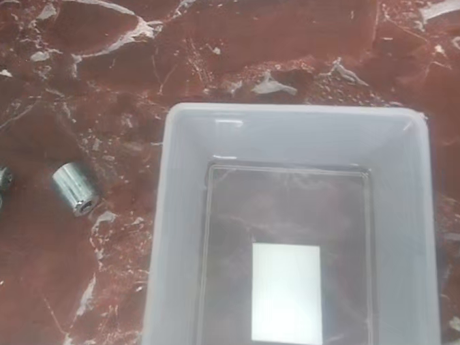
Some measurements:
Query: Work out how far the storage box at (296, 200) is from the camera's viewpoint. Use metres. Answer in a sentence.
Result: The camera is separated from the storage box at (296, 200) by 0.256 metres.
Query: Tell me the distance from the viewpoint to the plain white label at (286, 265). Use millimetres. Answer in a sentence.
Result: The camera is separated from the plain white label at (286, 265) by 246 millimetres.
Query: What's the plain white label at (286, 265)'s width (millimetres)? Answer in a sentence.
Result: A gripper closing on the plain white label at (286, 265) needs an opening of about 35 millimetres.
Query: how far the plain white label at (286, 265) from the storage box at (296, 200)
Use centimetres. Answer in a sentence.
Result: The Euclidean distance from the plain white label at (286, 265) to the storage box at (296, 200) measures 3.3 centimetres.
